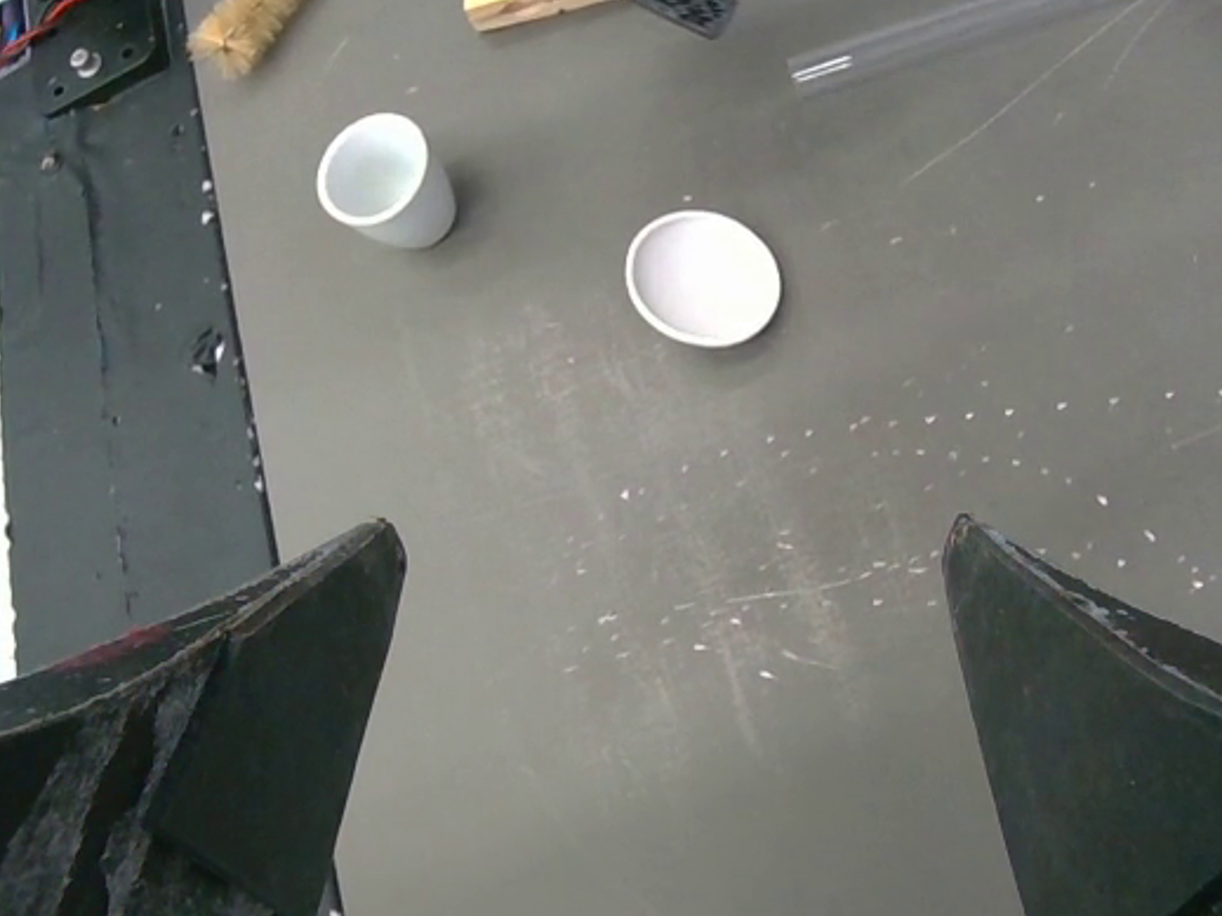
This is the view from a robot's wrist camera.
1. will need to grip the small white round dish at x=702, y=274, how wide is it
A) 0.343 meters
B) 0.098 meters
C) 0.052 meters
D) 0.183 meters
C
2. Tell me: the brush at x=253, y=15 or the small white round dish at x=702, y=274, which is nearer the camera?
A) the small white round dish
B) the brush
A
